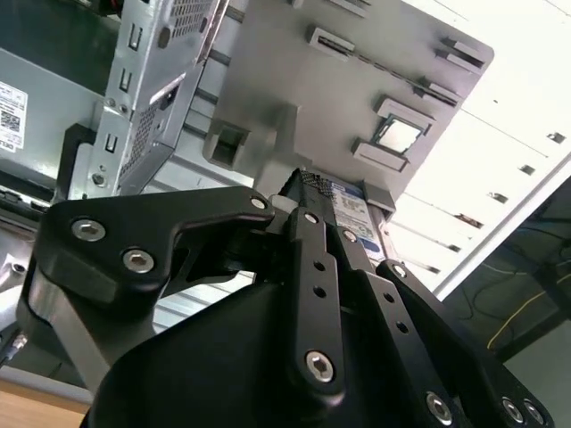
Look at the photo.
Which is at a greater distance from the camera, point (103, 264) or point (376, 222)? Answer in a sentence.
The farther one is point (376, 222).
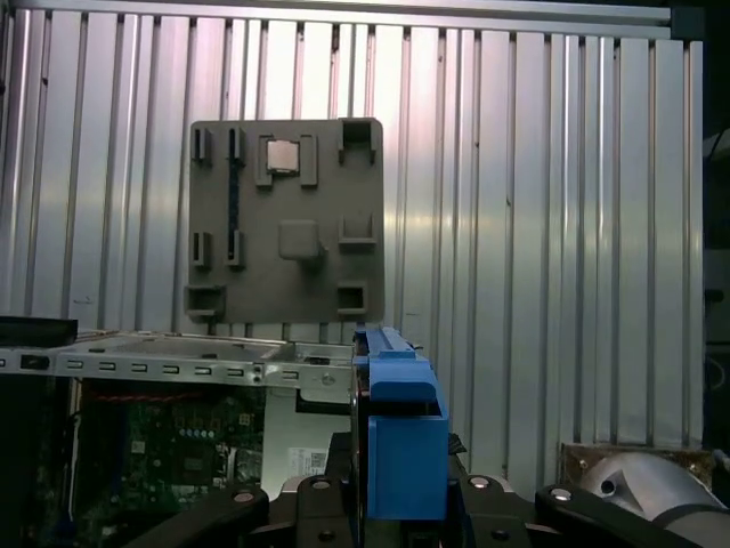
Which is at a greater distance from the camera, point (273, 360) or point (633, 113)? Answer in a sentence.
The farther one is point (633, 113).
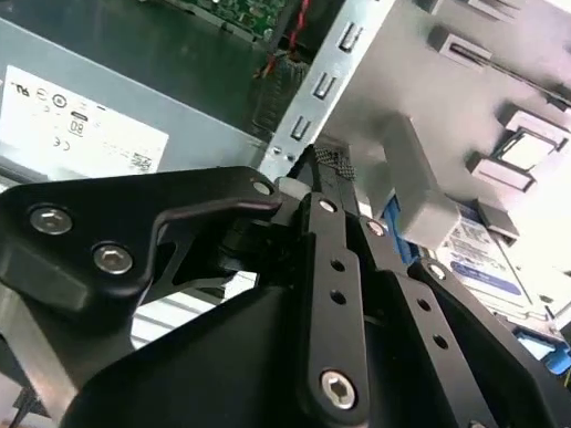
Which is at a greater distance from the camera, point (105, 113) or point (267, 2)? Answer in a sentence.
The farther one is point (267, 2).
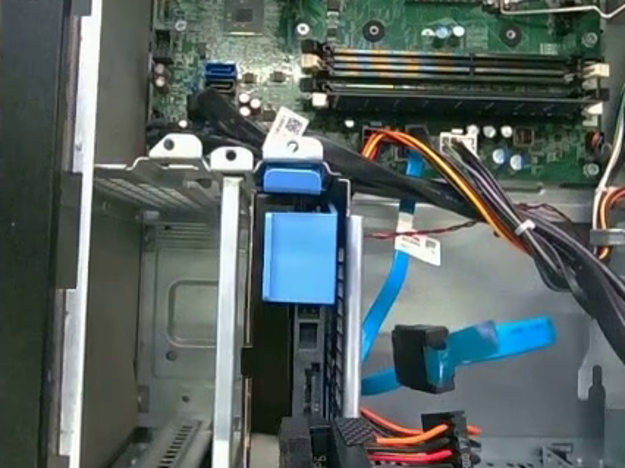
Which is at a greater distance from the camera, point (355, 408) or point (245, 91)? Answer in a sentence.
The farther one is point (245, 91).
